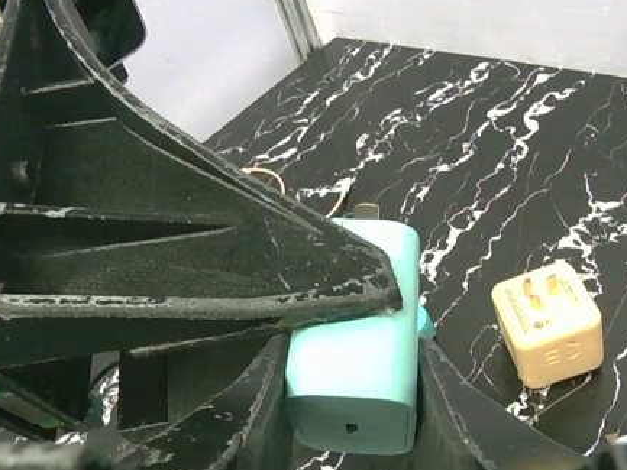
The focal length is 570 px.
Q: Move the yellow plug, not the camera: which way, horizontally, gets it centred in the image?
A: left
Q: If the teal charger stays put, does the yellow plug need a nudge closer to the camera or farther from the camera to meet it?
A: closer
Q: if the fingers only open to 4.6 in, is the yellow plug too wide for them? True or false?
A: false
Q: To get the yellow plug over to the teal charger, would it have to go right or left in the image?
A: left
